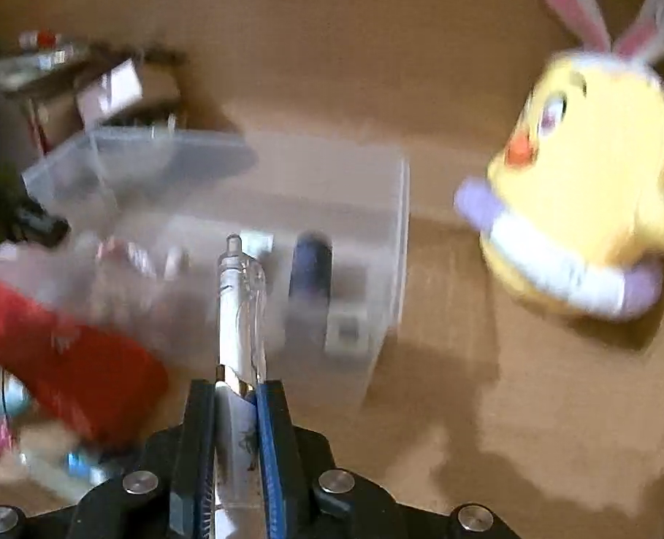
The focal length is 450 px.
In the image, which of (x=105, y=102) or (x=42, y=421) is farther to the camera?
(x=105, y=102)

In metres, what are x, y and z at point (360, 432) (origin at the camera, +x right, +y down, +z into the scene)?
(0.017, 0.083, 0.223)

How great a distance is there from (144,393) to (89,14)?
1.294ft

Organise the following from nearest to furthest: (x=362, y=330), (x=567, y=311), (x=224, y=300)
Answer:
(x=224, y=300), (x=362, y=330), (x=567, y=311)

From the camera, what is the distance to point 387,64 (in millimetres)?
354

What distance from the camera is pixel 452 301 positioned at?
30.7 centimetres

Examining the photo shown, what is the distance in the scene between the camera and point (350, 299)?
300mm

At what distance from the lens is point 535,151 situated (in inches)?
9.98

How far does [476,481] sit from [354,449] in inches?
2.64

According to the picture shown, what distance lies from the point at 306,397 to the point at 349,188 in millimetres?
155

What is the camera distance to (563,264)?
0.737 ft

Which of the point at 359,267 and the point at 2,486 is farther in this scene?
the point at 359,267

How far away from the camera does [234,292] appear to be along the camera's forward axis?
14.8 cm

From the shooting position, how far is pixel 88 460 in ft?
0.596

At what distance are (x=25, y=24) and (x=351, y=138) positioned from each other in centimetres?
39.2

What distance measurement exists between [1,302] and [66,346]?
5.8 centimetres

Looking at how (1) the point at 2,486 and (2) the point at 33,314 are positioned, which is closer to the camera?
(1) the point at 2,486

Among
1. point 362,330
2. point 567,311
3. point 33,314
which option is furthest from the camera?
point 567,311

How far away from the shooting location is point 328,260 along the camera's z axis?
288mm

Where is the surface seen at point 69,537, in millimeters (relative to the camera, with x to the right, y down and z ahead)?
(-38, 42, 52)

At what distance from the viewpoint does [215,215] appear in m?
0.355

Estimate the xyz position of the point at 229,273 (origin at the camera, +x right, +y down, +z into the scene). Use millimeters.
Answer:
(-35, 1, 154)

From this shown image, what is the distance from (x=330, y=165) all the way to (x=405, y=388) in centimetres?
15.9
